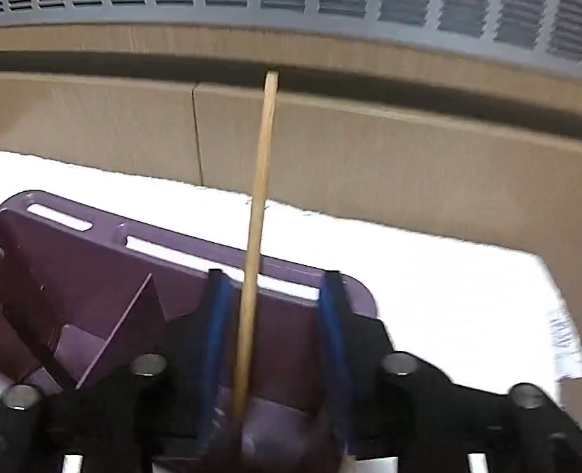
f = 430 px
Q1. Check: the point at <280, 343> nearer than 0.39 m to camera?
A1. yes

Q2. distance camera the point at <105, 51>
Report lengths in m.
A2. 0.287 m

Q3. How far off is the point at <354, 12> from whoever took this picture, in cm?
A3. 23.4 cm

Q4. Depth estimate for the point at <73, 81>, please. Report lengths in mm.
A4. 317 mm

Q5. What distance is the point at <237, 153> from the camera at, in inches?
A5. 13.1 in

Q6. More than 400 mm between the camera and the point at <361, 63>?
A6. no

